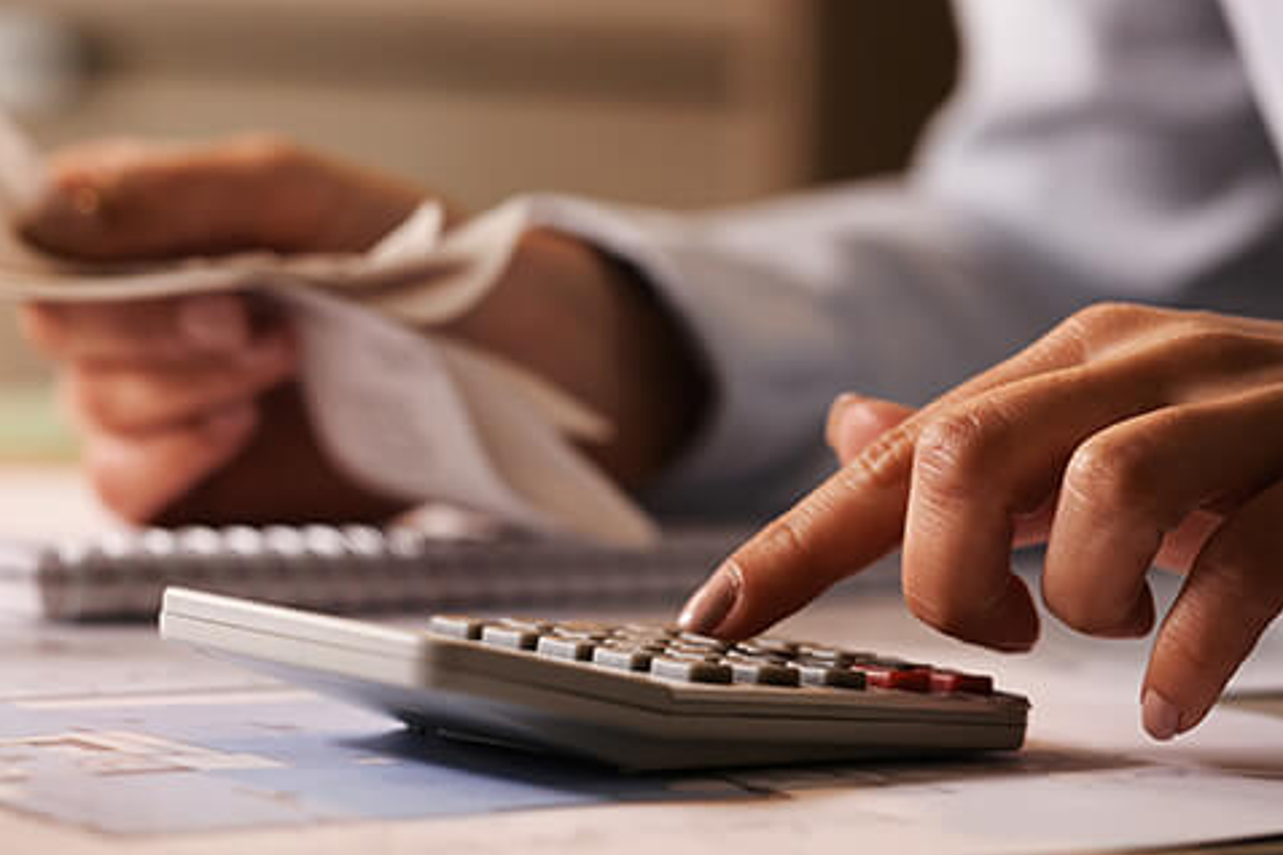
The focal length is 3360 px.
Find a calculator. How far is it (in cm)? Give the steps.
Location: (614, 684)
Endpoints: (162, 627), (1026, 724)
Span in the image = √((1026 - 162)² + (724 - 627)²) = 869 px
Actual span ≈ 14.5 cm
Distance from the camera = focal length · actual span / span in the image = 3360 · 14.5 / 869 = 56.1 cm
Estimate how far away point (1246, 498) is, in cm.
60.4
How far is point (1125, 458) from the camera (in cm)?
57.8
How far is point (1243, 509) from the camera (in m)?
0.589
